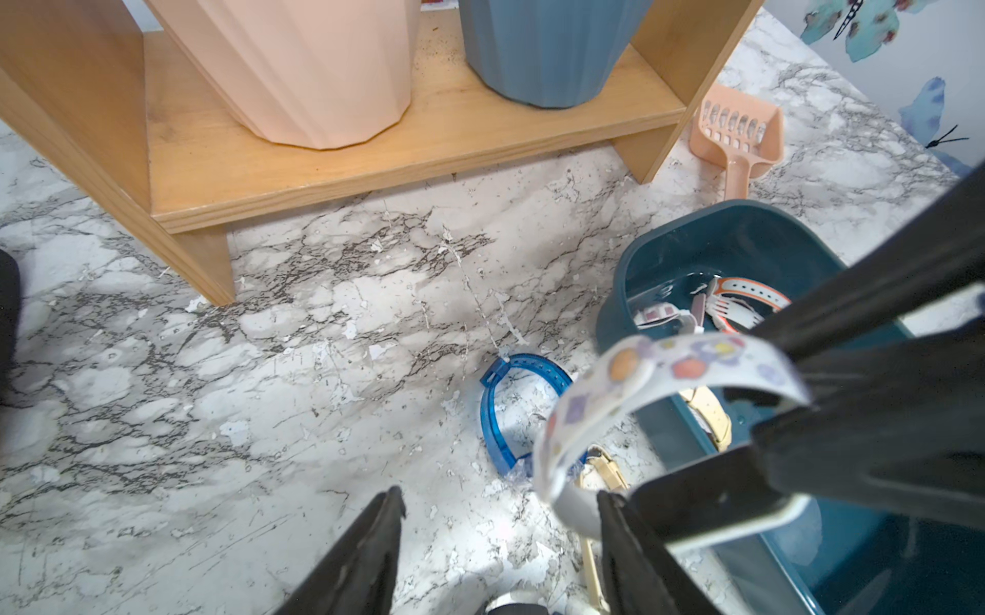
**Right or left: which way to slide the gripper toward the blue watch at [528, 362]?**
right

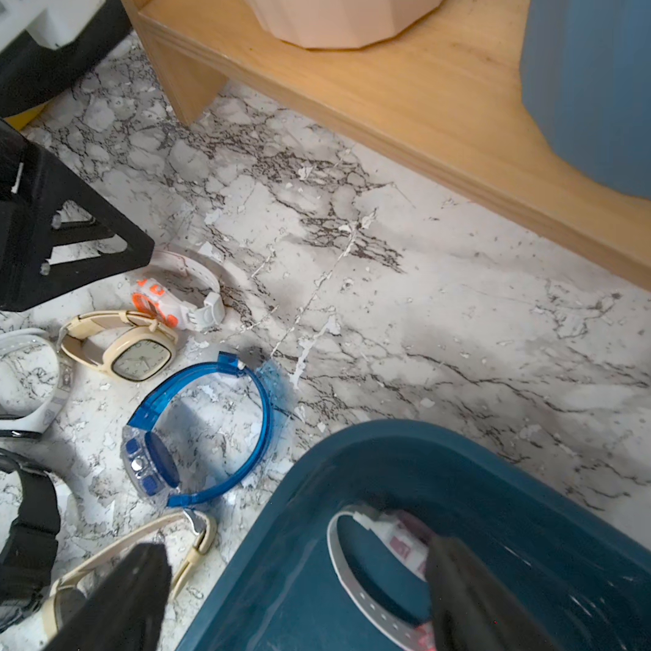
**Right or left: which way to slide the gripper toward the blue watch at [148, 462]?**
left

